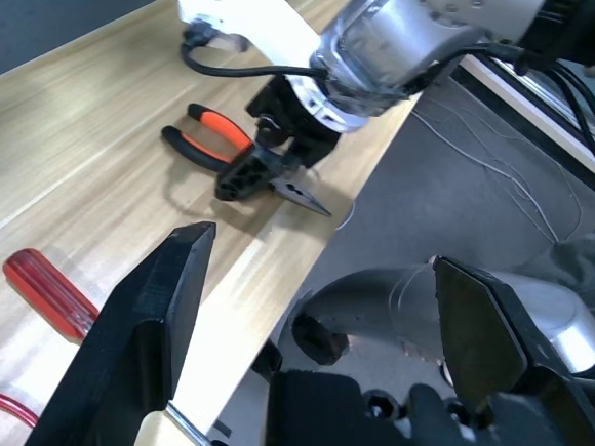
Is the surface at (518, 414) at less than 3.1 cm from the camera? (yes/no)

No.

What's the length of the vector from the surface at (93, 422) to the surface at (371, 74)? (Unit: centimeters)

21.9 cm.

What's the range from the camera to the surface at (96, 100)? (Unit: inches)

14.5 in.

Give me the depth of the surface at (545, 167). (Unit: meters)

1.587 m.

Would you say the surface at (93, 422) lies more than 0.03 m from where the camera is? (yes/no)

Yes.

